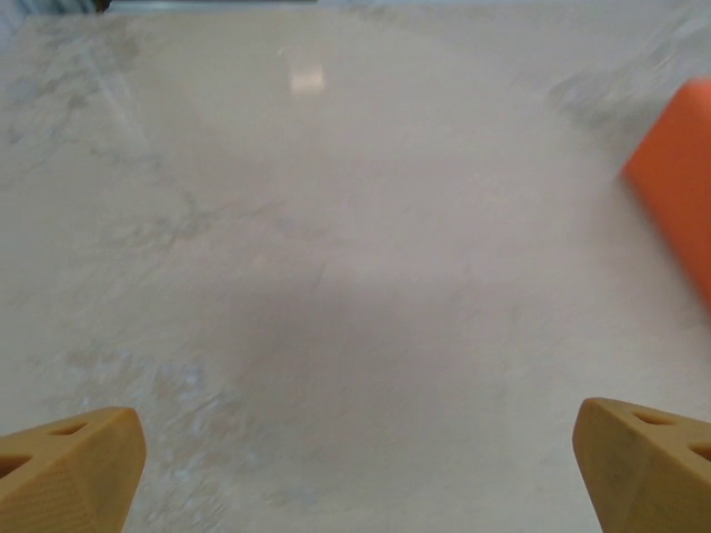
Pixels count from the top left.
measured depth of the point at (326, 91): 0.331 metres
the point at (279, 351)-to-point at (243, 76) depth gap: 0.127 metres
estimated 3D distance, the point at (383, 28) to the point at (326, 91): 0.100 metres
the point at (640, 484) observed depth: 0.074 metres
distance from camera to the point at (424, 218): 0.261 metres
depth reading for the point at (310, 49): 0.362 metres
